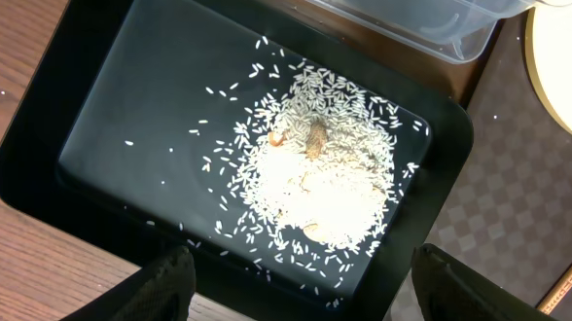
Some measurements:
<question>gripper to the black tray near (29, 188): go left or go right?</question>
<answer>Left</answer>
<question>Moving forward 2.5 in along where it's aimed, does the hand stay short of the black tray near (29, 188)? Return a boolean.</question>
<answer>True</answer>
